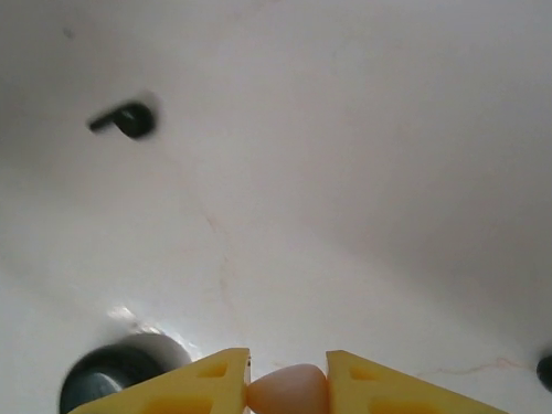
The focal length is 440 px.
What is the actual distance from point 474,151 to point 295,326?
9.3 cm

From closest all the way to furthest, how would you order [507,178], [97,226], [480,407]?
[480,407] < [507,178] < [97,226]

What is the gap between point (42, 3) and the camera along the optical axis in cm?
21.1

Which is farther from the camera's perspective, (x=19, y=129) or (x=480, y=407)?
(x=19, y=129)

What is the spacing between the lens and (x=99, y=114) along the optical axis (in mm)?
198

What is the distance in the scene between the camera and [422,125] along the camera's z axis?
159 millimetres

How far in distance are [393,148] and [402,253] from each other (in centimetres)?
3.9

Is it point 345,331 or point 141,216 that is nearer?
point 345,331

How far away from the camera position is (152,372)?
6.77 inches

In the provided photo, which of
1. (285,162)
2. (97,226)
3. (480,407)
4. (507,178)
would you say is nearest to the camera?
(480,407)

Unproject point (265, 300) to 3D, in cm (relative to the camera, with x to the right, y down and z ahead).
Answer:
(-0.4, 3.7, 17.2)

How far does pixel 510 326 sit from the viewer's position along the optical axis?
0.147 meters

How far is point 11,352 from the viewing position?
206 millimetres

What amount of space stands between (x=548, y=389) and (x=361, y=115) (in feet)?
0.373

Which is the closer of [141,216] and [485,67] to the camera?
[485,67]

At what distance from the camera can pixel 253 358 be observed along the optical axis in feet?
0.565

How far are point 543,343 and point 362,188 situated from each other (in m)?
0.082

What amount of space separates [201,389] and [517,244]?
0.407 ft

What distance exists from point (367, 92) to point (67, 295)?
158 millimetres

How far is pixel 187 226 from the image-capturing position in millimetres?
183

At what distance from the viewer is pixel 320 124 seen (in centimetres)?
17.0

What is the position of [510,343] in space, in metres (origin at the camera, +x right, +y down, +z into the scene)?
(0.081, 0.047, 0.147)

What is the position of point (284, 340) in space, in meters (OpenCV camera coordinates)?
(0.003, 0.052, 0.169)
